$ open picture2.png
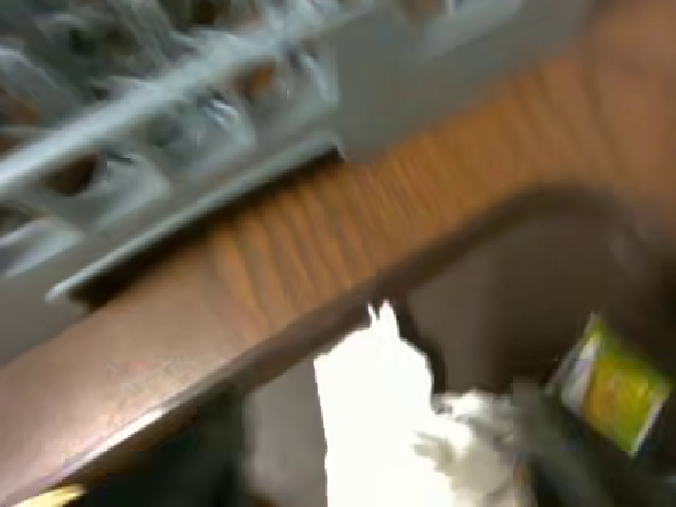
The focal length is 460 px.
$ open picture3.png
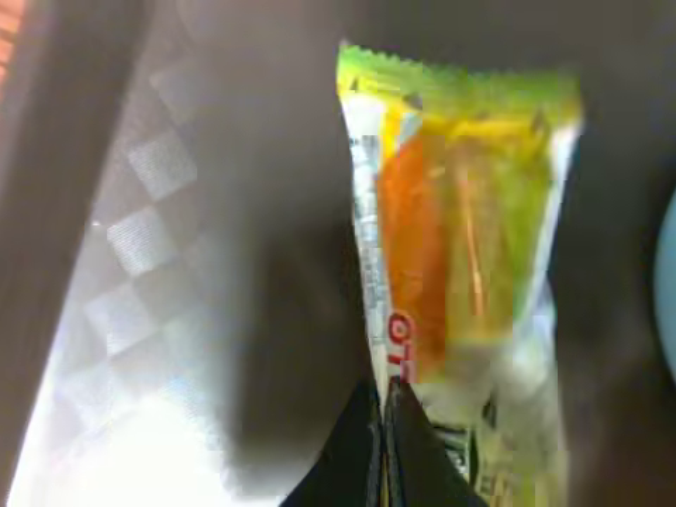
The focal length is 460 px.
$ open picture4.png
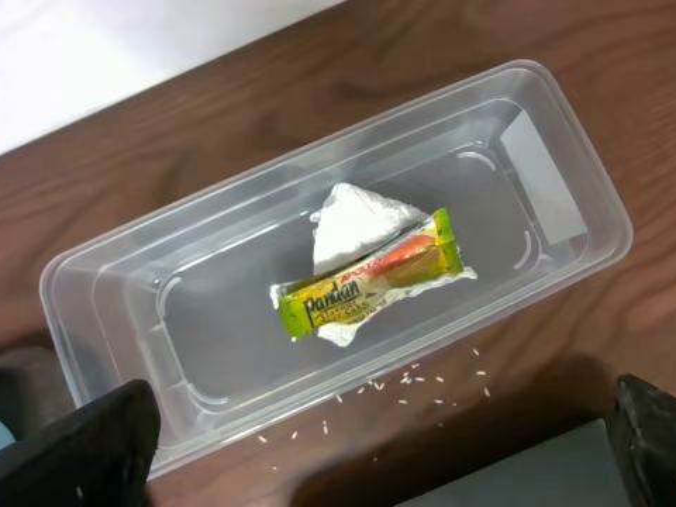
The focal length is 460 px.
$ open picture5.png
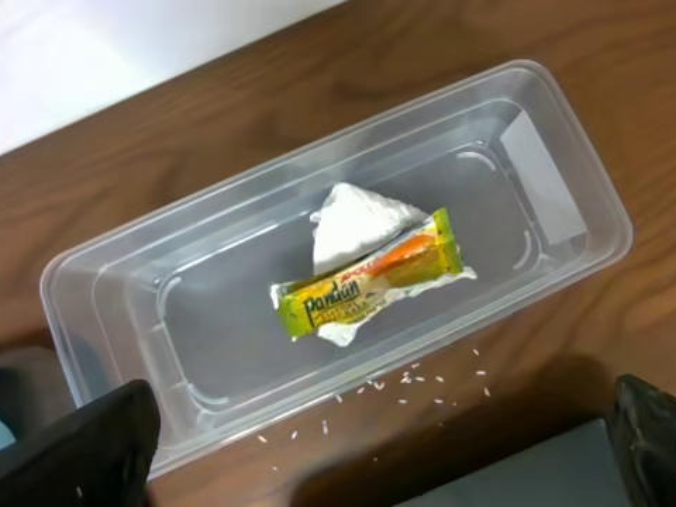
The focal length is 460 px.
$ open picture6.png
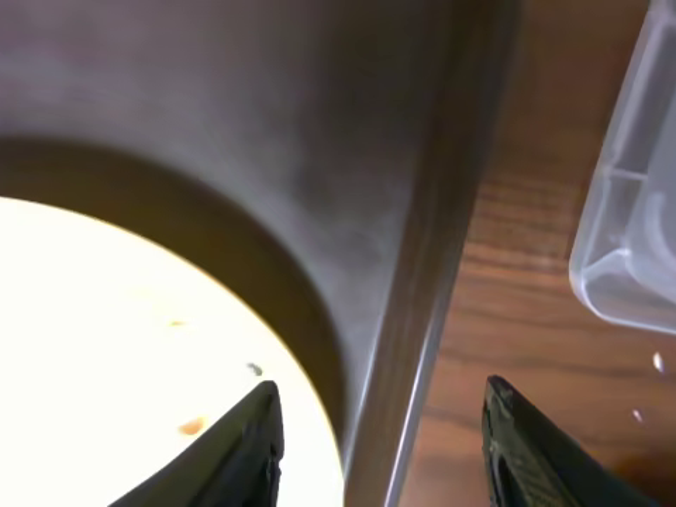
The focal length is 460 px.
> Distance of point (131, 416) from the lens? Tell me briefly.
About 5.9 inches from the camera.
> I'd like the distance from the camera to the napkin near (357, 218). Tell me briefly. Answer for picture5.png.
12.3 inches from the camera.
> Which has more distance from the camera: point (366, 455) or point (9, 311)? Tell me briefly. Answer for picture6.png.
That's point (366, 455).
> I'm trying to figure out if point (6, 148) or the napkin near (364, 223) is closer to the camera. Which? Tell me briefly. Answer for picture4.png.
Pretty sure it's the napkin near (364, 223).
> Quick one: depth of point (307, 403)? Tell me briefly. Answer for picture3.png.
4.2 inches.
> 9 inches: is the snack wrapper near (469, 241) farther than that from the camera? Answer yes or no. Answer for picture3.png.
no
